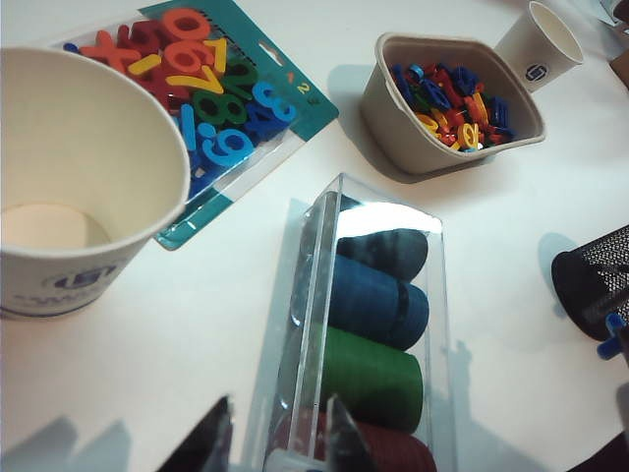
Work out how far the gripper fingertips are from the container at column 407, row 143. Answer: 25.1 cm away.
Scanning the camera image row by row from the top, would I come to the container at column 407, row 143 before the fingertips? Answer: Yes.
